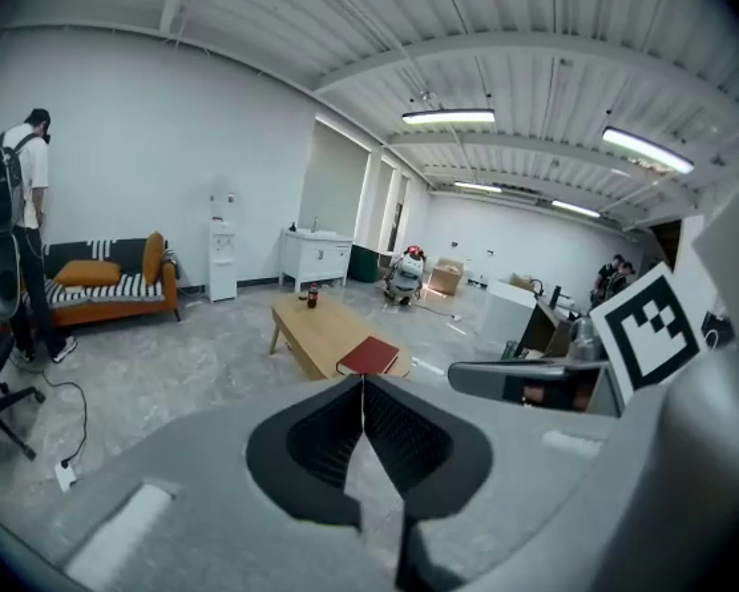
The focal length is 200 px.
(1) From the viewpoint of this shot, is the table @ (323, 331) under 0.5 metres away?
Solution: No.
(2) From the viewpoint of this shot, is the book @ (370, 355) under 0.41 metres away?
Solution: No.
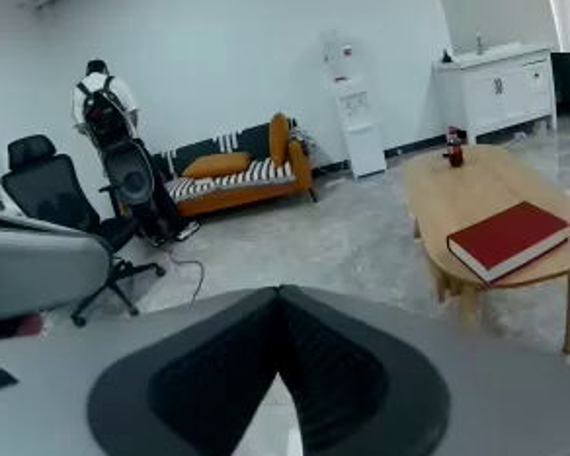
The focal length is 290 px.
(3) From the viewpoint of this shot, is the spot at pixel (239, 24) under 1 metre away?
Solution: No.
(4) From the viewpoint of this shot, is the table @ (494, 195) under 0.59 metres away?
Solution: No.
